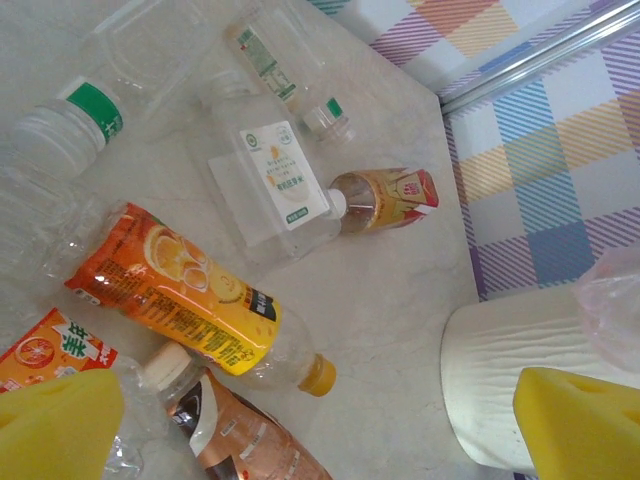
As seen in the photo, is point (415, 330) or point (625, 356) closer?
point (625, 356)

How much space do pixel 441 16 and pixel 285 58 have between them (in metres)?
0.34

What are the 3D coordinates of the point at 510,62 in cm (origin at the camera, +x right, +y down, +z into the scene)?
(34.8, -31.7, 69.0)

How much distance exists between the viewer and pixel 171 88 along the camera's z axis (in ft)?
0.91

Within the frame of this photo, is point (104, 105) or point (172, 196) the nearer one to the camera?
point (104, 105)

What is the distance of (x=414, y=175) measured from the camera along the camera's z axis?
45.9cm

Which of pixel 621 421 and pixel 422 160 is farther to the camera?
pixel 422 160

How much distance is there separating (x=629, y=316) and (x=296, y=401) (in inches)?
12.71

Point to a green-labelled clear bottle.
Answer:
(70, 125)

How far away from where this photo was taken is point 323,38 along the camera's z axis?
51.7cm

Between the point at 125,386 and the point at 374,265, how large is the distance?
31.9 centimetres

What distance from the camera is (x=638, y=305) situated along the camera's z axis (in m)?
0.37

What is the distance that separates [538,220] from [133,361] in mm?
667

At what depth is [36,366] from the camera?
0.569 ft

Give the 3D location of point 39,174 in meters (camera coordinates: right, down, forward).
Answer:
(-0.136, -0.033, 0.192)

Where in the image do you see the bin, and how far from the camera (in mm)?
(500,371), 454 mm

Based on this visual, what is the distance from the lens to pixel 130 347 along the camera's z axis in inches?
9.95

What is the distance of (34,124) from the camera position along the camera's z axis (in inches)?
8.31

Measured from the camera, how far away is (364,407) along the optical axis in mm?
395
